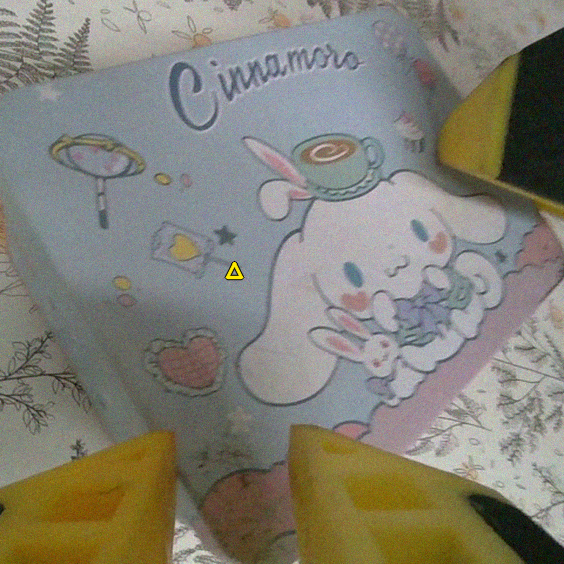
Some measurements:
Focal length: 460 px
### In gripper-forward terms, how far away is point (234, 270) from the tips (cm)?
3.7 cm.

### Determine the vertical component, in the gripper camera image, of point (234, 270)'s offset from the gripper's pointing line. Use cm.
Up: 2.3 cm.

